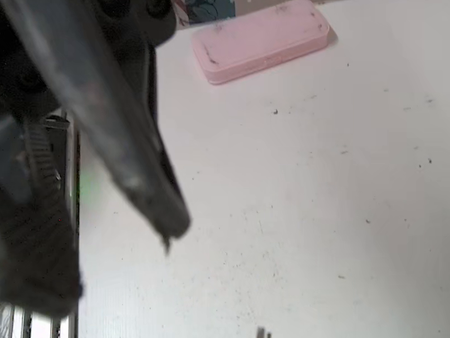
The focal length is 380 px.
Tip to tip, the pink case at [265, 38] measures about 20.5 centimeters.
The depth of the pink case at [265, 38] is 56.3 centimeters.
